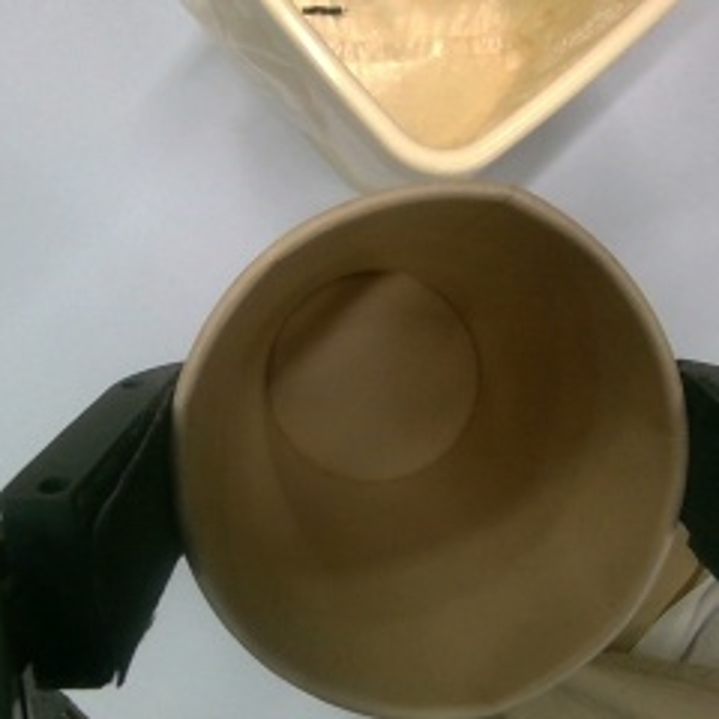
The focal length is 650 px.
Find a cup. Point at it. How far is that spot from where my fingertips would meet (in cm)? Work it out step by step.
Where the fingertips would meet: pixel (424, 403), depth ≈ 11.4 cm
Cup: pixel (423, 450), depth ≈ 15.8 cm
Forward = object depth - fingertip depth = 15.8 - 11.4 = 4.4 cm
Right of the fingertips ≈ 0.4 cm
Down from the fingertips ≈ 1.5 cm
Straight-line distance = √(forward² + right² + down²) = √(4.4² + 0.4² + 1.5²) = 4.7 cm
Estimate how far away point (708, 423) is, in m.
0.082
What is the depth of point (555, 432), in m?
0.107
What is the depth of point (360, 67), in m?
0.341
